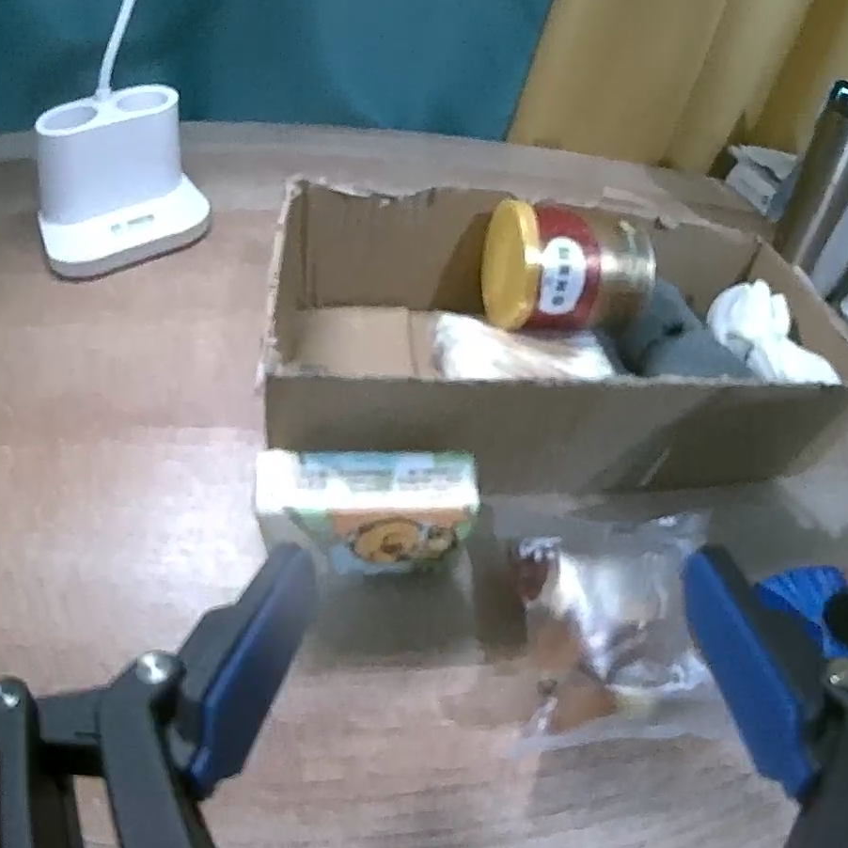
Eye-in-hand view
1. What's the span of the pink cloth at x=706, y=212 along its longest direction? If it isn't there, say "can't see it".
can't see it
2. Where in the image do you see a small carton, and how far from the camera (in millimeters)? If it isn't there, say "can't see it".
x=372, y=512, 153mm
